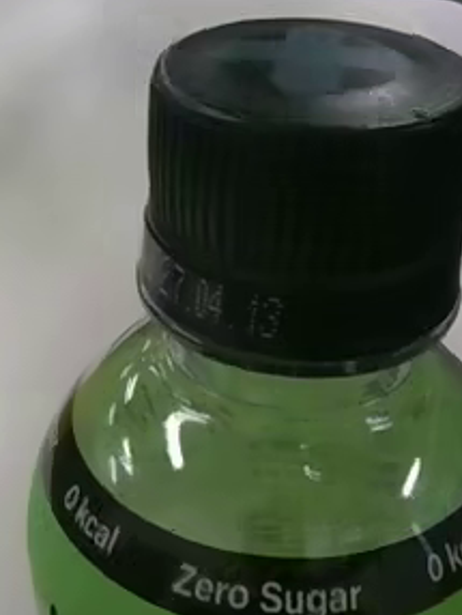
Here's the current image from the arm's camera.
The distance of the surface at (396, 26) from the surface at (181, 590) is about 79cm.
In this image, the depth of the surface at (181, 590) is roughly 8cm.
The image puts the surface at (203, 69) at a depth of 8cm.
